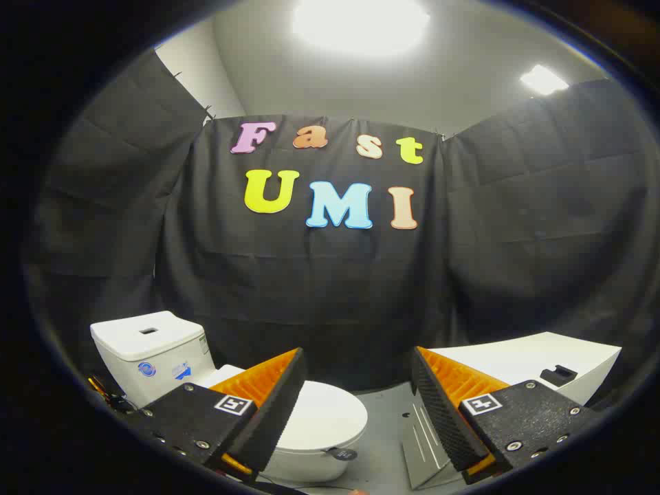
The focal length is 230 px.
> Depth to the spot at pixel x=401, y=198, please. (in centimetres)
around 131.3 cm
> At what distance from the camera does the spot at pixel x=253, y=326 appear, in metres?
around 1.076 m
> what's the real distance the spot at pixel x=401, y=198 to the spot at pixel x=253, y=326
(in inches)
around 47.4 in
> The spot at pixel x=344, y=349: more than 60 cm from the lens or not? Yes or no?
yes
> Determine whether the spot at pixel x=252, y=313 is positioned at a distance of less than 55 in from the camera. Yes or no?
yes
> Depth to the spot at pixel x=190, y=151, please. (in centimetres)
around 122.5 cm
